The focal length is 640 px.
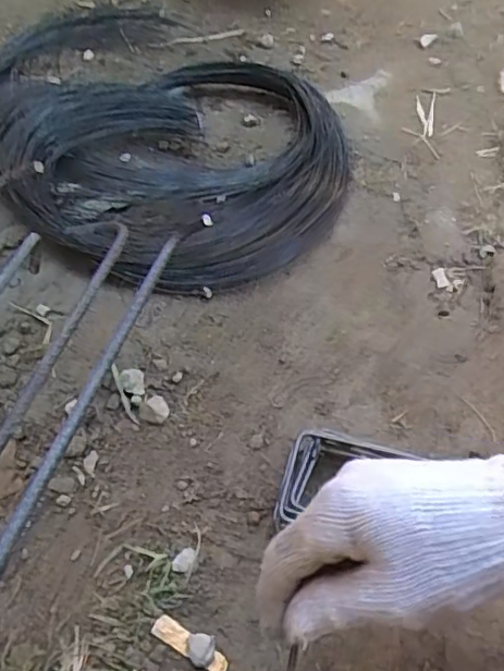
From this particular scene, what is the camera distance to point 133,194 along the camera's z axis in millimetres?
685

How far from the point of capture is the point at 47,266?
628 mm

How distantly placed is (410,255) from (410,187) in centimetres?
9.4

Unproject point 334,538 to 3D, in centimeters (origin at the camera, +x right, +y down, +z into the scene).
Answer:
(4.1, 10.2, 32.3)

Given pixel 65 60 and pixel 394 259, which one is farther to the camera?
pixel 65 60

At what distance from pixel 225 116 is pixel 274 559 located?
58.4 cm

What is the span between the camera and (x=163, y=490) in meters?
0.517

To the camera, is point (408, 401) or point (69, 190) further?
point (69, 190)

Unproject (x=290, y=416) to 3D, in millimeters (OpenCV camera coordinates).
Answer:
(33, 70, 556)

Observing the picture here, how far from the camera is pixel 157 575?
474 mm

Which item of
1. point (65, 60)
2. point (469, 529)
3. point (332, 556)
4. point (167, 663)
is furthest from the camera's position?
point (65, 60)

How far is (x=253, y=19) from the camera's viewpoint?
87.1 cm

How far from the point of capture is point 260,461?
0.533 m

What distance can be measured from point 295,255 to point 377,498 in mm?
371

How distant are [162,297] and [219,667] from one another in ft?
1.051

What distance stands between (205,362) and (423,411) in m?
0.199

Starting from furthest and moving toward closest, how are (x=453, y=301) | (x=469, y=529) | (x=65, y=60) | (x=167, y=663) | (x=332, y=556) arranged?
(x=65, y=60) → (x=453, y=301) → (x=167, y=663) → (x=332, y=556) → (x=469, y=529)

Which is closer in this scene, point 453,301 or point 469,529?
point 469,529

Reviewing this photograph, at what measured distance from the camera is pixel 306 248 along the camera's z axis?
2.154ft

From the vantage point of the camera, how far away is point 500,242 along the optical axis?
0.653 m

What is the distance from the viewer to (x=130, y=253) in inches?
24.34

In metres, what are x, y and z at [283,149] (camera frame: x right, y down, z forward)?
(0.037, -0.217, 0.749)

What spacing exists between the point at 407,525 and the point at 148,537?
25.2 centimetres
